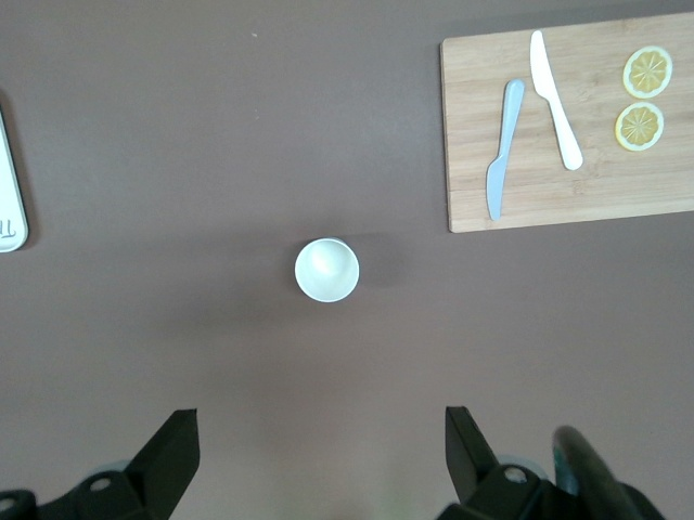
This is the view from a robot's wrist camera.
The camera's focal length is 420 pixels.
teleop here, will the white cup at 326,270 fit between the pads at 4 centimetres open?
Nope
